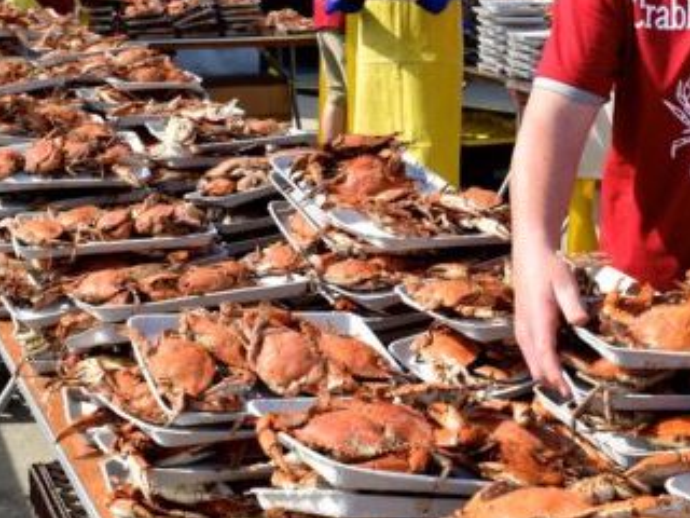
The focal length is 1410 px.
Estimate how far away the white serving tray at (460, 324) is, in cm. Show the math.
Endpoints: (399, 301), (514, 328)
True span ~ 23.4 cm
Span in the image = sqrt((514 - 399)**2 + (328 - 301)**2) = 118 px
Depth = focal length * true span / span in the image = 1410 * 23.4 / 118 = 279.6 cm
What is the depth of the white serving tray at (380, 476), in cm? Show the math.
Endpoints: (281, 440), (485, 487)
True span ~ 32.1 cm
Span in the image = sqrt((485 - 281)**2 + (487 - 440)**2) = 209 px
Depth = focal length * true span / span in the image = 1410 * 32.1 / 209 = 216.6 cm
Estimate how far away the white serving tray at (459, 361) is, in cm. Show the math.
Endpoints: (389, 344), (531, 383)
True span ~ 29.1 cm
Span in the image = sqrt((531 - 389)**2 + (383 - 344)**2) = 147 px
Depth = focal length * true span / span in the image = 1410 * 29.1 / 147 = 279.1 cm
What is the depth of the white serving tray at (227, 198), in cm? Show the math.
Endpoints: (187, 200), (277, 188)
True span ~ 27.5 cm
Span in the image = sqrt((277 - 187)**2 + (200 - 188)**2) = 91 px
Depth = focal length * true span / span in the image = 1410 * 27.5 / 91 = 426.1 cm
